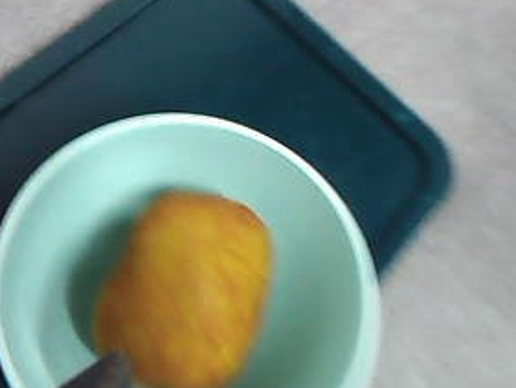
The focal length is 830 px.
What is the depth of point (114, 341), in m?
0.279
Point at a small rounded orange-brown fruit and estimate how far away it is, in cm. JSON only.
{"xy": [180, 304], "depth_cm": 27.5}
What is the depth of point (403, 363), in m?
0.342
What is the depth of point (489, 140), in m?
0.405
